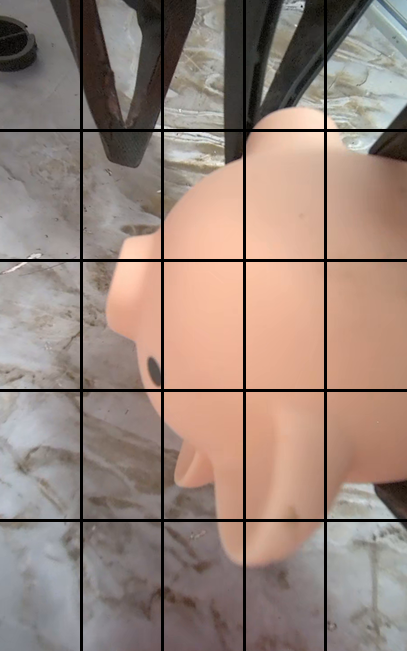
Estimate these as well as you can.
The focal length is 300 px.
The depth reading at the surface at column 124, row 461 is 13.2 cm.
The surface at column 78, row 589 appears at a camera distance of 11.9 cm.
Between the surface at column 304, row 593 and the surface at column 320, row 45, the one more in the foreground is the surface at column 320, row 45.
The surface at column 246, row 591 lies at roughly 12.5 cm from the camera.
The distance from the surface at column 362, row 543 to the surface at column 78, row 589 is 11.2 cm.
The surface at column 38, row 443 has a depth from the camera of 13.0 cm.
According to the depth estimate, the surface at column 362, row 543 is 13.4 cm from the camera.
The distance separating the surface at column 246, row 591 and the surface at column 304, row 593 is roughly 2.4 cm.
